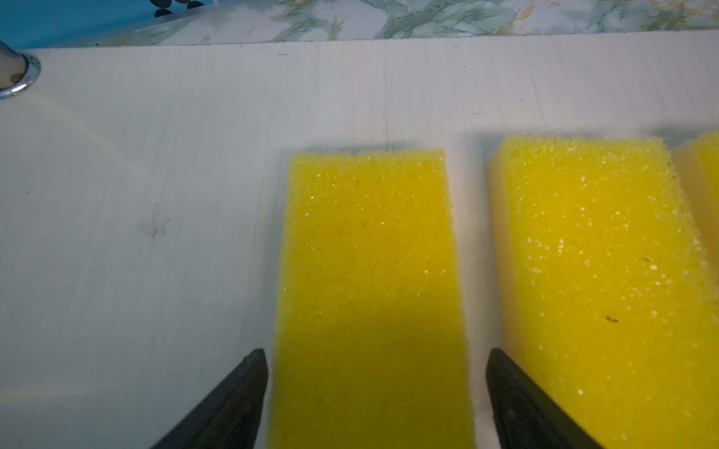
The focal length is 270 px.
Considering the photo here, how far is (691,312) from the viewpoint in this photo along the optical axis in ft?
0.286

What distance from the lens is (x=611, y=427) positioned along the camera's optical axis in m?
0.081

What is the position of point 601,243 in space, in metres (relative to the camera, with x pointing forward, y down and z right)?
(0.096, 0.007, 0.091)

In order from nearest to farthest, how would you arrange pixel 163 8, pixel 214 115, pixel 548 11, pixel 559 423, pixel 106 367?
pixel 559 423, pixel 106 367, pixel 214 115, pixel 548 11, pixel 163 8

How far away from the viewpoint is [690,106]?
0.131 meters

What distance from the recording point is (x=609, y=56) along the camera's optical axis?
0.143m

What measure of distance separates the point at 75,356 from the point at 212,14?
290 mm

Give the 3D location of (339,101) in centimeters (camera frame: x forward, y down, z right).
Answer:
(14.7, -6.5, -1.1)

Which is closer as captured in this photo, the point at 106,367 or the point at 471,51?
the point at 106,367

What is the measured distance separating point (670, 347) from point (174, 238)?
0.200 meters

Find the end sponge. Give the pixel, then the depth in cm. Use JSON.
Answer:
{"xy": [369, 277], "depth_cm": 9.6}

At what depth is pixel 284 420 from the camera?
0.275 feet

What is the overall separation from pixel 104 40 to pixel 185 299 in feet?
1.032

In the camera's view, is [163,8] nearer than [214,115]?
No

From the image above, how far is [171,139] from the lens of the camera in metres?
0.148

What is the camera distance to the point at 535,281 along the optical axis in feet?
0.309

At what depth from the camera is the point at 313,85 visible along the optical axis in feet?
0.497

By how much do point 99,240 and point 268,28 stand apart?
0.224m
